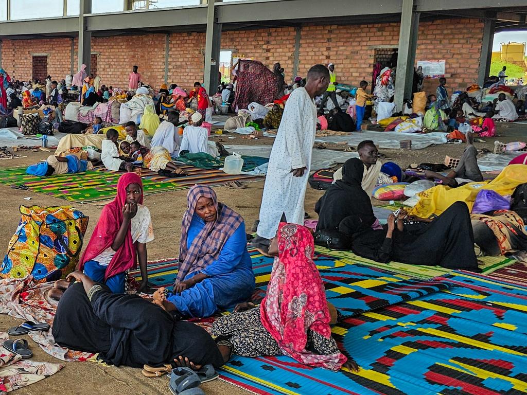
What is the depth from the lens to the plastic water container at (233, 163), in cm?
880.5
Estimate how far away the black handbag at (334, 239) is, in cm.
505.1
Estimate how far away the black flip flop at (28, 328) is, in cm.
320.5
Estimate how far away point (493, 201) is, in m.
5.809
